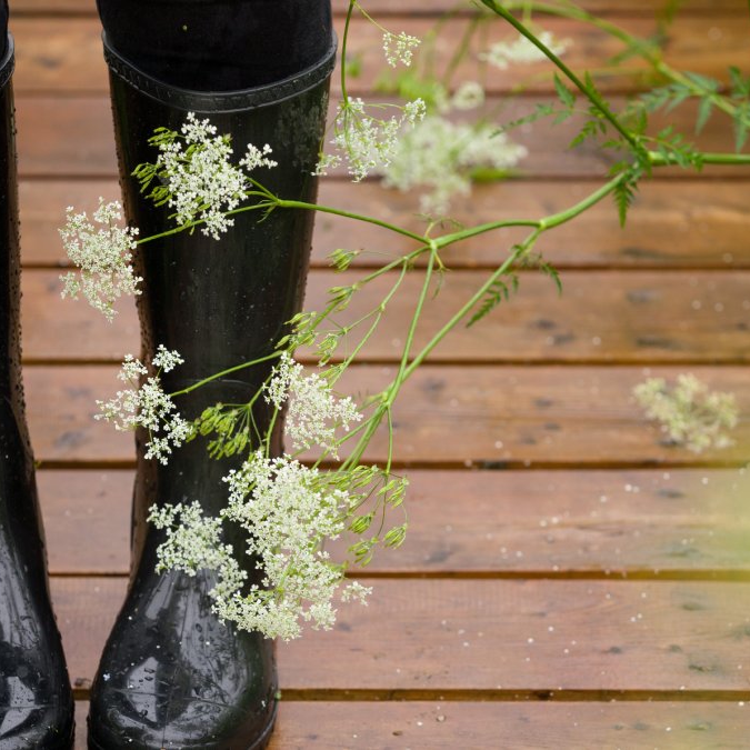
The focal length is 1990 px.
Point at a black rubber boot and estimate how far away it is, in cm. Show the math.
Location: (210, 333)
Endpoints: (173, 745), (232, 93)
Apparent size = √((232 − 173)² + (745 − 93)²) = 655 px
Real size ≈ 39.6 cm
Distance from the camera = focal length × real size ÷ apparent size = 1990 × 39.6 ÷ 655 = 120.3 cm
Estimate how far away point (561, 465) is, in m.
1.50
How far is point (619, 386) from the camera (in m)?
1.57
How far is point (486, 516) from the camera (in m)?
1.45
